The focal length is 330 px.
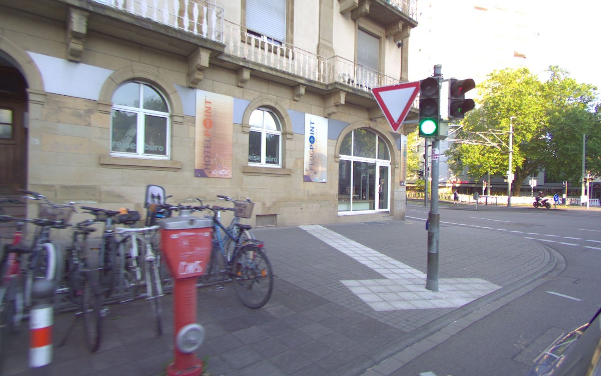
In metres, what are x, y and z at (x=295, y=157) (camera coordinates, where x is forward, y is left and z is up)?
(10.78, 0.18, 0.97)

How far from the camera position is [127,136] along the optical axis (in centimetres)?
949

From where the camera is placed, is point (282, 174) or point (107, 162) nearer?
point (107, 162)

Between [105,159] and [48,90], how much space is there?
162 centimetres

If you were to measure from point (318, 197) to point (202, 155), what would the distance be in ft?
14.5

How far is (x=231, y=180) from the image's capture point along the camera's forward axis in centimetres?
928

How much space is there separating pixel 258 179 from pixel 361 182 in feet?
31.5

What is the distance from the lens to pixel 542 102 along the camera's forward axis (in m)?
52.1

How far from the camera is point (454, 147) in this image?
63.2m

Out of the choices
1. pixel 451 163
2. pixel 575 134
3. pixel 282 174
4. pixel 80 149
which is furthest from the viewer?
pixel 451 163

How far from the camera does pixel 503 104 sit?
48.5 meters

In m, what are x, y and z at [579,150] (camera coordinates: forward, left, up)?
(45.20, -37.21, 4.87)

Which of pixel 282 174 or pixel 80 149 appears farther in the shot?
pixel 282 174

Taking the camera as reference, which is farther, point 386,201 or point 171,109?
point 386,201

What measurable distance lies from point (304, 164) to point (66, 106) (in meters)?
6.67

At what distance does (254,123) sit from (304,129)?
183cm

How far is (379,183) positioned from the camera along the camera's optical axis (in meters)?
16.2

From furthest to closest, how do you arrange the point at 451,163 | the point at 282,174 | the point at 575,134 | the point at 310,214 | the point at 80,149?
the point at 451,163 > the point at 575,134 > the point at 310,214 > the point at 282,174 > the point at 80,149

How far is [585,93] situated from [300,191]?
199 feet

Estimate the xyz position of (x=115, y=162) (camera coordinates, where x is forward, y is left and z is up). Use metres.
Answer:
(7.25, 4.13, 0.56)

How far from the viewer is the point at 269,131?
10426 millimetres

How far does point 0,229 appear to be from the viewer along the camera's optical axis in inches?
133

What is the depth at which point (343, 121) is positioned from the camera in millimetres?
12284
